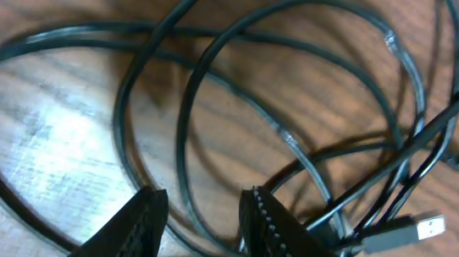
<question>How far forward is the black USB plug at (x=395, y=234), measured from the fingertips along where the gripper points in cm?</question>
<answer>About 2.2 cm.</answer>
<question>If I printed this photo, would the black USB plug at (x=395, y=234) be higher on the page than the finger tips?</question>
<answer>No.</answer>
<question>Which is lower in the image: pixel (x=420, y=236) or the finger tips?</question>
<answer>Pixel (x=420, y=236).</answer>
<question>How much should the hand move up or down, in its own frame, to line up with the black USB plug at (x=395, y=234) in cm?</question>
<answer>4.5 cm down.</answer>
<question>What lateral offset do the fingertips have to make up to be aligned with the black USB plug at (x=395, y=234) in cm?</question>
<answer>9.5 cm to the right.</answer>
